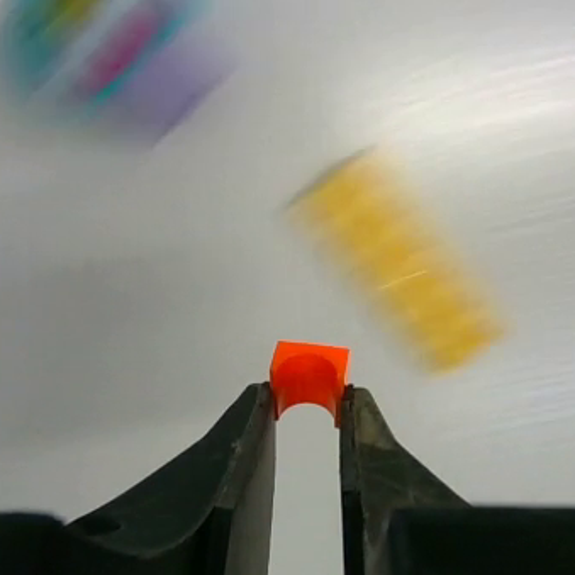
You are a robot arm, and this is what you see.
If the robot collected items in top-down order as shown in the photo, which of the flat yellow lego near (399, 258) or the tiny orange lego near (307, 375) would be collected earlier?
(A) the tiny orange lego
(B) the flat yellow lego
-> (B) the flat yellow lego
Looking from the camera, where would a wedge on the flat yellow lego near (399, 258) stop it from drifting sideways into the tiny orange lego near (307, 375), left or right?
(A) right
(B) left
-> (B) left
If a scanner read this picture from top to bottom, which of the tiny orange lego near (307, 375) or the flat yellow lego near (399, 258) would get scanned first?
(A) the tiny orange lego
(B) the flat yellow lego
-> (B) the flat yellow lego
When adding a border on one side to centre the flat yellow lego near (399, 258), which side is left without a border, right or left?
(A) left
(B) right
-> (A) left
